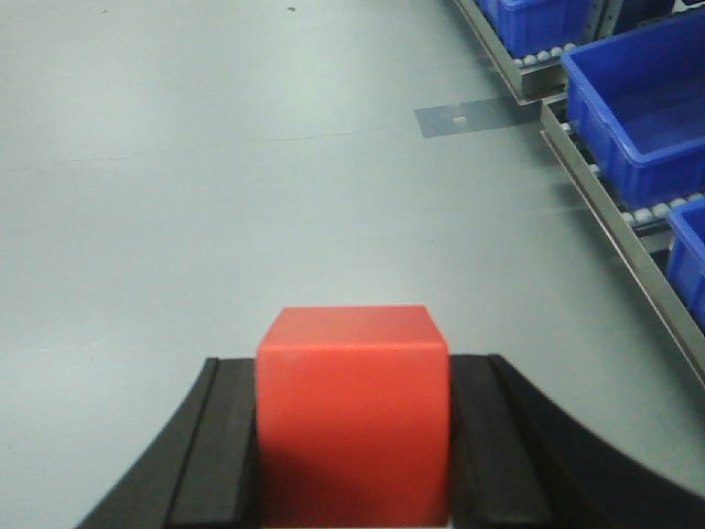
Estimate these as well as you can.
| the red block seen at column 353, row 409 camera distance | 0.1 m. |
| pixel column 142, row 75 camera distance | 1.8 m. |
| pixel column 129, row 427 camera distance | 1.1 m. |
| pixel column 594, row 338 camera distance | 1.2 m. |
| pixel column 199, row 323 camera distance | 1.3 m. |
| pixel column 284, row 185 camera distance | 1.5 m. |
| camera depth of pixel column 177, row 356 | 1.2 m. |
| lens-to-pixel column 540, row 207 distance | 1.5 m. |
